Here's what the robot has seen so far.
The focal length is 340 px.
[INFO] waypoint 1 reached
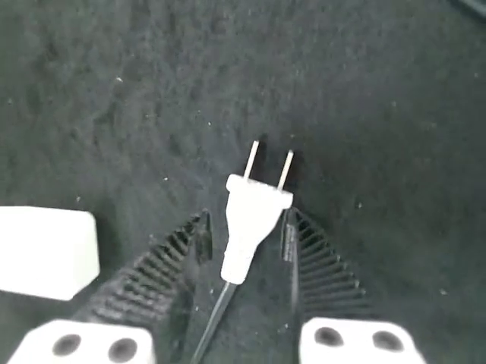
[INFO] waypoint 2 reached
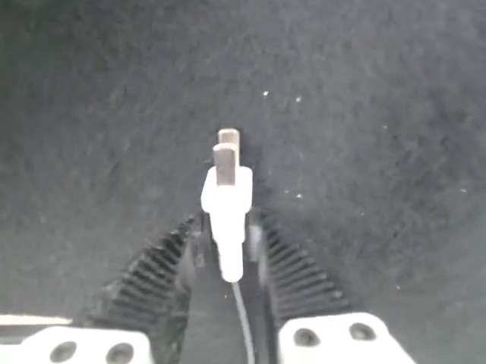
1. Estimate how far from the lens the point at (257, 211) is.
11.6 centimeters
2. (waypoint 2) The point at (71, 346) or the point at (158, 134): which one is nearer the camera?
the point at (71, 346)
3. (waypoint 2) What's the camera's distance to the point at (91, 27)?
9.7 centimeters
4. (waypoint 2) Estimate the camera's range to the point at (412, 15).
9.9 centimeters
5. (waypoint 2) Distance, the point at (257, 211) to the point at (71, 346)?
6.5 centimeters
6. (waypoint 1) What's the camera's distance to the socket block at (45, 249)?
12.6 centimeters
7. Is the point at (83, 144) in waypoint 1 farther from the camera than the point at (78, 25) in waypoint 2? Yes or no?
yes
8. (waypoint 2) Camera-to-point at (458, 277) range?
13.5 centimeters
